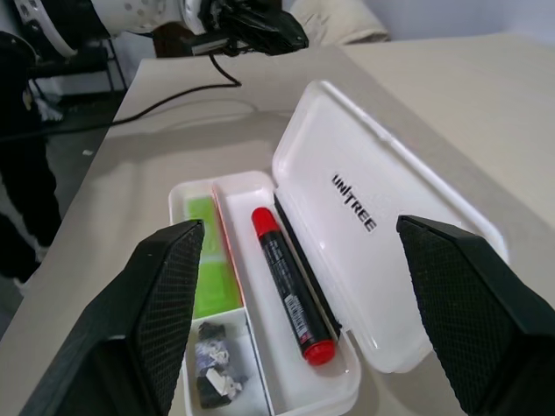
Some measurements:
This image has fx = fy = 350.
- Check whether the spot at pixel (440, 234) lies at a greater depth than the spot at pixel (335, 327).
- nope
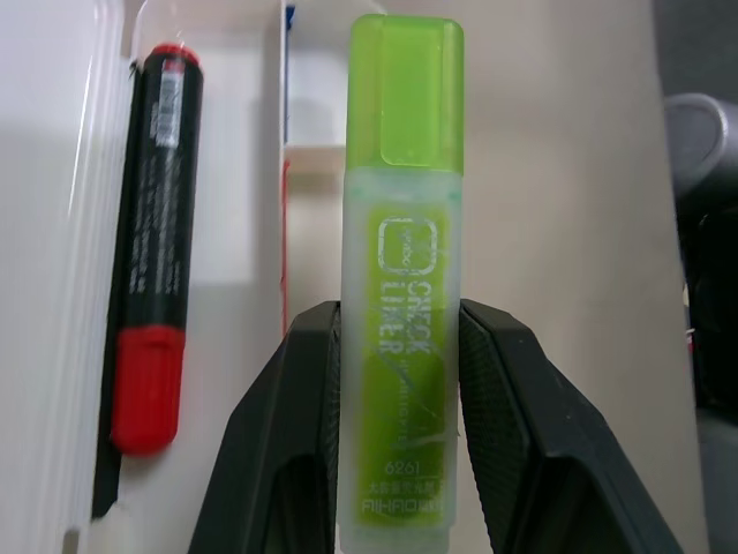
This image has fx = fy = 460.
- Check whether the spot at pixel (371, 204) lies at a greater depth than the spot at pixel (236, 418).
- yep
